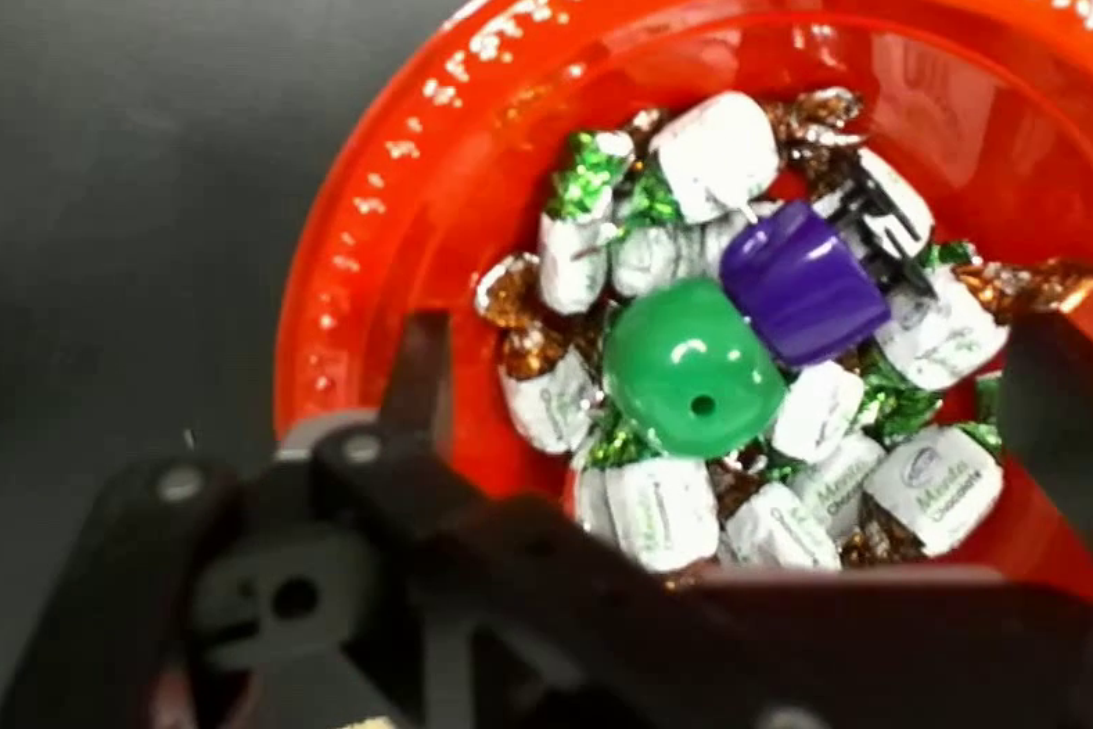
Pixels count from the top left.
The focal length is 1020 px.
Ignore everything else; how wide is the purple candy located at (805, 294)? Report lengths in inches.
0.8 inches

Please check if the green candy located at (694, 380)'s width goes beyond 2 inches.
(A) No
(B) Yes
A

